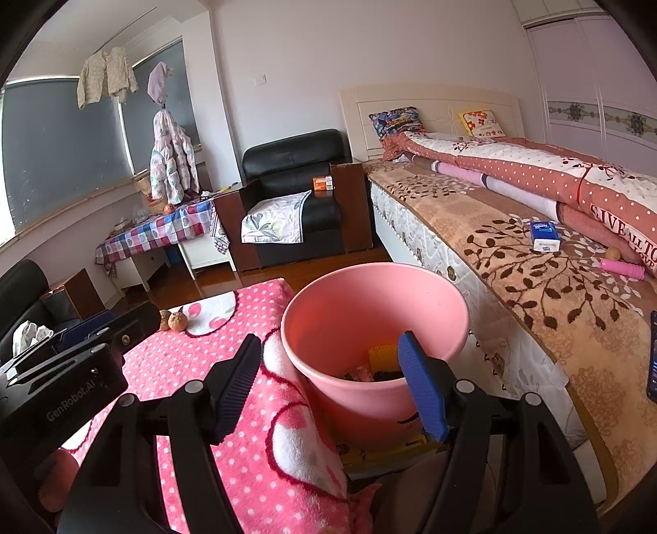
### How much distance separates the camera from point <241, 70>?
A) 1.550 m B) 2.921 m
A

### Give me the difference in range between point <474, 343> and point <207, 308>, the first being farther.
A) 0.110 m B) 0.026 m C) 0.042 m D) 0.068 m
D

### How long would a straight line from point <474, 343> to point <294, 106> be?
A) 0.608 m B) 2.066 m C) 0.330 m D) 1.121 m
B

